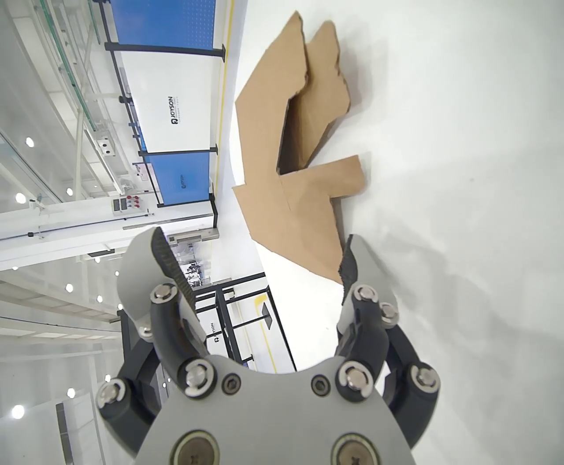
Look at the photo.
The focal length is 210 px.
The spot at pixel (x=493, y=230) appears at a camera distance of 62 mm.
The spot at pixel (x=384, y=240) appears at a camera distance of 100 mm.
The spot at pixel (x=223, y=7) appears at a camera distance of 1847 mm.
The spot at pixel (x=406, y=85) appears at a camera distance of 77 mm.
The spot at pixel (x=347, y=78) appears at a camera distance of 101 mm.
